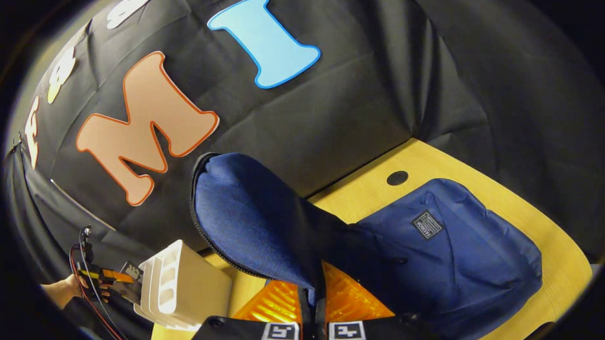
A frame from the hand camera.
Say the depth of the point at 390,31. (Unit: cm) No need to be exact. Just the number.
38
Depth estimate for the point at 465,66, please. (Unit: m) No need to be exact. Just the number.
0.36
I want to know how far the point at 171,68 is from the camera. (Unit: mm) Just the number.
353
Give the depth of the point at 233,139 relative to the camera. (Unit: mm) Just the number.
460
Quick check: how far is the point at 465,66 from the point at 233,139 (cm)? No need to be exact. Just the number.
66
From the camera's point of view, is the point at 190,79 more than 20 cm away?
Yes.
